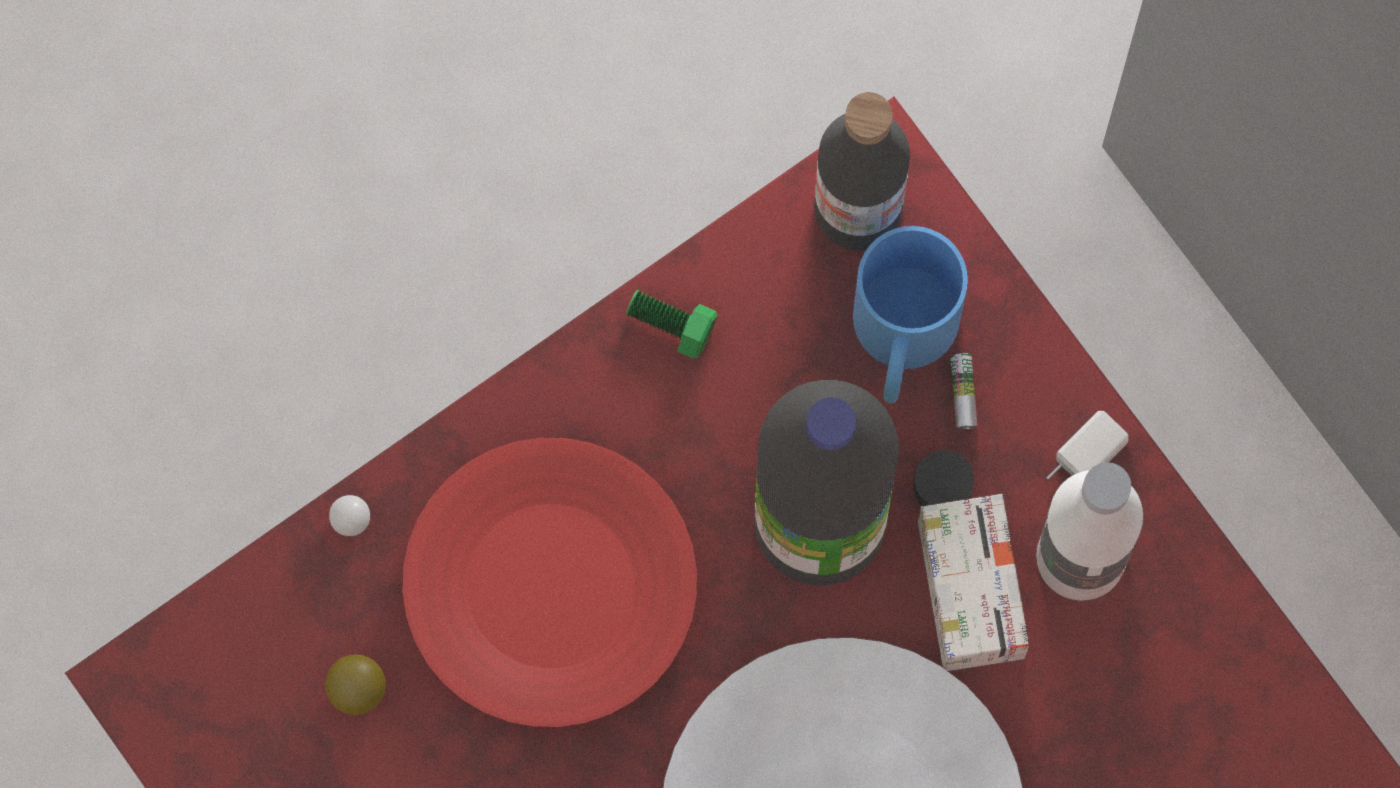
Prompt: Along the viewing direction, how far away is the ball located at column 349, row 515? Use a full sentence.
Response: The ball located at column 349, row 515 is at a depth of 11.5 feet.

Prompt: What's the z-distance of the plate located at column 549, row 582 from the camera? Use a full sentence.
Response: From where the picture was taken, the plate located at column 549, row 582 is about 11.5 feet away.

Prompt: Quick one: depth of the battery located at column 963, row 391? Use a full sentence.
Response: From the lens, the battery located at column 963, row 391 is about 11.6 feet away.

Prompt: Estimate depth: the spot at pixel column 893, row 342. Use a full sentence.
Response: From the viewpoint of this photo, the spot at pixel column 893, row 342 is 11.4 feet away.

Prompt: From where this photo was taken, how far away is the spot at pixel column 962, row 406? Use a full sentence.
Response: As far as I can tell, the spot at pixel column 962, row 406 is 11.6 feet from the camera.

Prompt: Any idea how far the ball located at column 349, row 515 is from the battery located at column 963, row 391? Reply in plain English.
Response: Straight-line distance, the ball located at column 349, row 515 to the battery located at column 963, row 391: 1.4 feet.

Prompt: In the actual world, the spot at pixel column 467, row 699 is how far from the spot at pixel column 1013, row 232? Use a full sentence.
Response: A string stretched from the spot at pixel column 467, row 699 to the spot at pixel column 1013, row 232 would measure 3.1 feet.

